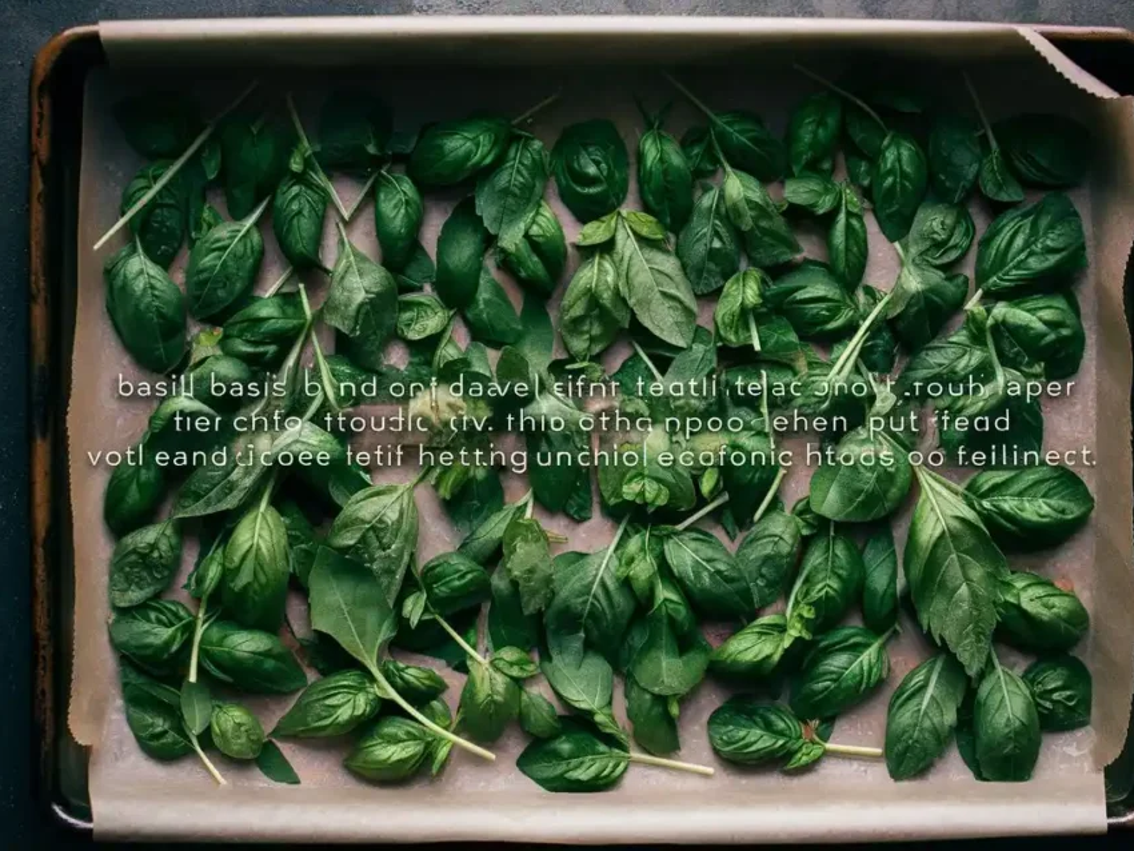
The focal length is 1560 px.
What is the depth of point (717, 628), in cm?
64.3
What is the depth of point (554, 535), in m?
0.64
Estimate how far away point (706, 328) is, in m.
0.64
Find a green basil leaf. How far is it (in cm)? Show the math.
Location: (953, 571)
Edge pixels: (931, 472), (975, 672)
Size in the image = sqrt((975 - 931)^2 + (672 - 472)^2) = 205 px
True size: about 8.1 cm
Depth = focal length * true size / size in the image = 1560 * 8.1 / 205 = 61.6 cm
